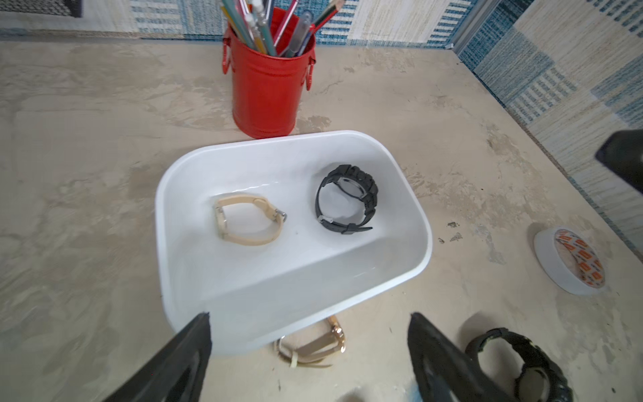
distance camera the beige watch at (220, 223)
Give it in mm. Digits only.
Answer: 230
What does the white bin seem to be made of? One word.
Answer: Plastic
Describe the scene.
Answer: A white bin holding a light-strapped watch and a black watch sits on a mottled beige surface, with two more watches lying outside it. A red bucket of pens and brushes stands behind the bin, and a roll of tape lies to the right. Dark gripper fingers show at the bottom edge.
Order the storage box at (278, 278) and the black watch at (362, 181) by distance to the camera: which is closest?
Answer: storage box
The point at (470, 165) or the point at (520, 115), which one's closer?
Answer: point at (470, 165)
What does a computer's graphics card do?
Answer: It processes and produces the images shown on the screen.
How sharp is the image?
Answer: Slightly soft and grainy
